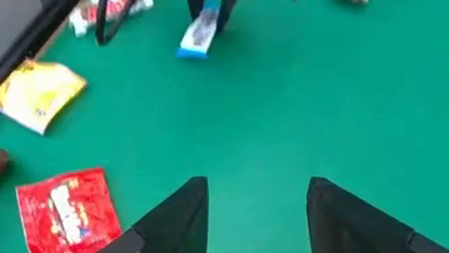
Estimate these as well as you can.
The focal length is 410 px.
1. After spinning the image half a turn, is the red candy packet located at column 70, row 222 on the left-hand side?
No
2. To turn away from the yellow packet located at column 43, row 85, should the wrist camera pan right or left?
Right
